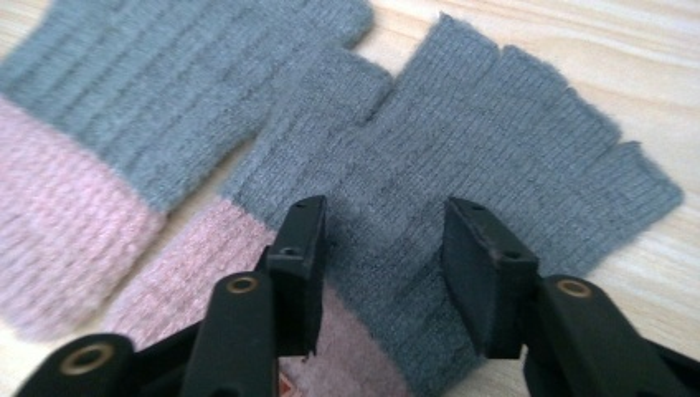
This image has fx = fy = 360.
camera-to-surface at x=497, y=199 distance (millimeters): 94
the surface at x=174, y=243 depth from viewpoint (millimeters): 96
the surface at x=307, y=81 observed depth (millimeters): 105
the surface at x=197, y=167 range from camera (millimeters): 109
